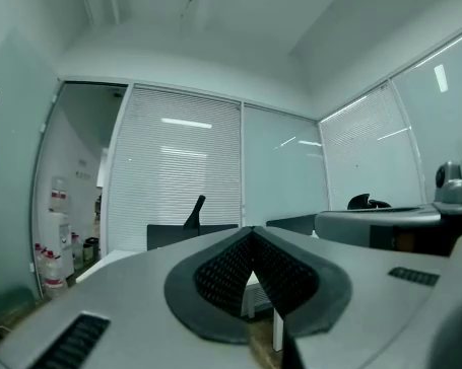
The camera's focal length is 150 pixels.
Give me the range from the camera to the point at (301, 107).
73.9 inches
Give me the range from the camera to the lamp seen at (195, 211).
41.1 inches
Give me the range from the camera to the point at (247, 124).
63.4 inches
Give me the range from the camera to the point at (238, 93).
63.0 inches
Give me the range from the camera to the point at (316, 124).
76.3 inches
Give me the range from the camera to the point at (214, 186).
57.7 inches
